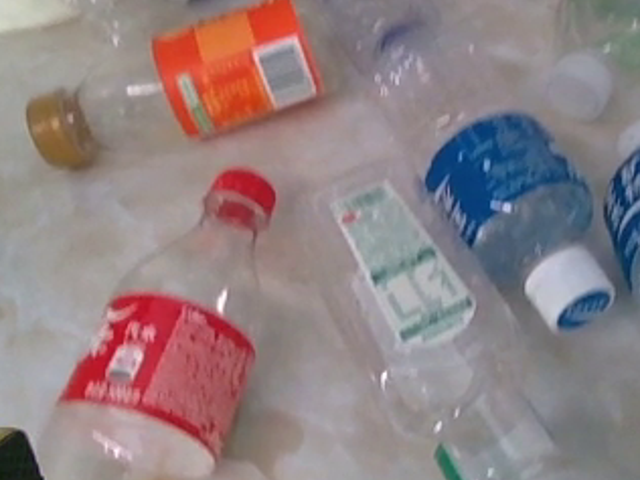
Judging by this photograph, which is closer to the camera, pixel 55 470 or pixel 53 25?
pixel 55 470

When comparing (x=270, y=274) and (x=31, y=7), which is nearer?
(x=270, y=274)

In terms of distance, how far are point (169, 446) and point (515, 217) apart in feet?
0.505

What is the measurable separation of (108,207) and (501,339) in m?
0.231

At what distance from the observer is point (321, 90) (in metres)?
0.428

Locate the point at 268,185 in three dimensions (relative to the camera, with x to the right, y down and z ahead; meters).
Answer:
(-0.023, -0.025, 0.368)

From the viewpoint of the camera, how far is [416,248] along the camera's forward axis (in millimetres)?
306

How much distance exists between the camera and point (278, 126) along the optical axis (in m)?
0.447

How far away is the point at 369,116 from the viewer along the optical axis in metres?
0.442

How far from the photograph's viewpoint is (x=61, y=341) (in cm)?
38.2

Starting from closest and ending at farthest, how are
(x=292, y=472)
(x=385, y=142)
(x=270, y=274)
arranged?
(x=292, y=472) < (x=270, y=274) < (x=385, y=142)

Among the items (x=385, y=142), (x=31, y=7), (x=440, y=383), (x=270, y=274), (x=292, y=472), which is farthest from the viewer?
(x=31, y=7)

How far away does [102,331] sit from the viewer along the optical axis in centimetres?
31.2

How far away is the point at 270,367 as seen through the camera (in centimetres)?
35.5

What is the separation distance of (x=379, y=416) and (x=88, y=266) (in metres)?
0.167

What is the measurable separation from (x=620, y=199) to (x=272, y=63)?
7.35 inches

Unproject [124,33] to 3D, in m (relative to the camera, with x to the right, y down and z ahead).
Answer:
(-0.124, -0.133, 0.521)

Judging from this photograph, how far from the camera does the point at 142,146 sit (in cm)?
44.5

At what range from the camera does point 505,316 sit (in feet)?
0.957

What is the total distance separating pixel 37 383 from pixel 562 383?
0.226 metres

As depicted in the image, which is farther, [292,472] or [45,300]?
[45,300]

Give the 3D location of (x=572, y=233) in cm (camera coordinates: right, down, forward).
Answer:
(10.5, -0.2, 32.3)

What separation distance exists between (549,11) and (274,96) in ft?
0.612
